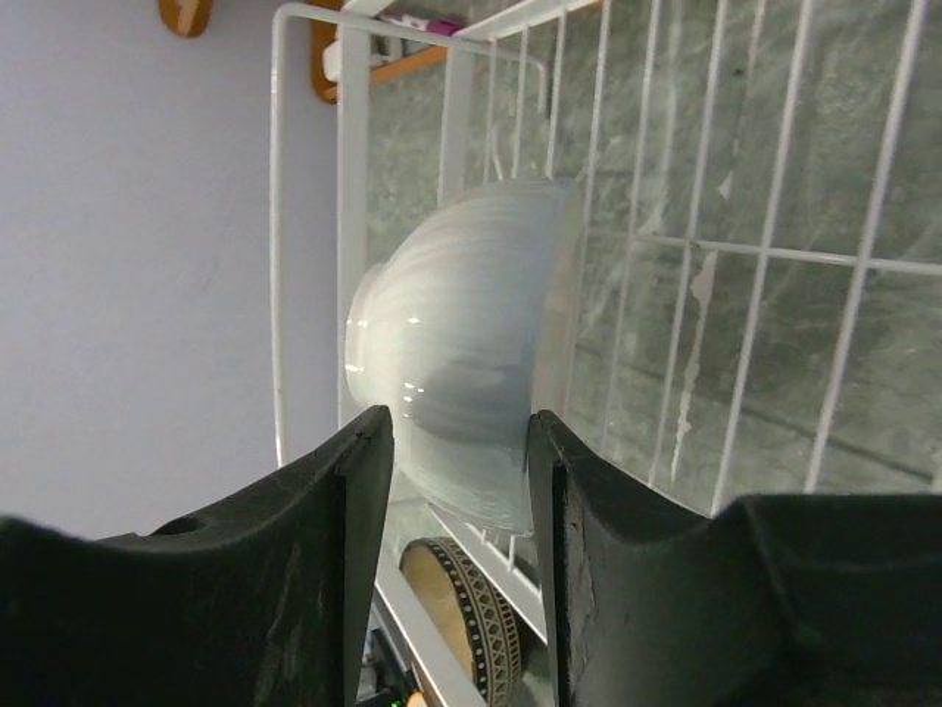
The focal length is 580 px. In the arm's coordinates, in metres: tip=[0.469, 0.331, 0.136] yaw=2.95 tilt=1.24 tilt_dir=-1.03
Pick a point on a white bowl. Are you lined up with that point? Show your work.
White bowl: at (462, 324)
Spot straight below the gripper: (470, 414)
Error right in the picture ≈ 0.000 m
Error up in the picture ≈ 0.022 m
Picture right, in the arm's axes = (cos(yaw), sin(yaw)) = (cos(2.95), sin(2.95)) = (-0.982, 0.190)
Picture up, in the arm's axes = (-sin(yaw), cos(yaw)) = (-0.190, -0.982)
Move = error right × picture right + error up × picture up = 0.000 × (-0.982, 0.190) + 0.022 × (-0.190, -0.982) = (-0.004, -0.022) m
Target = tip + move = (0.469, 0.331) + (-0.004, -0.022) = (0.465, 0.309) m
Distance to move = √((-0.004)² + (-0.022)²) = 0.022 m
Lined up (within 0.02 m)? 0.022 ≥ 0.02, so no
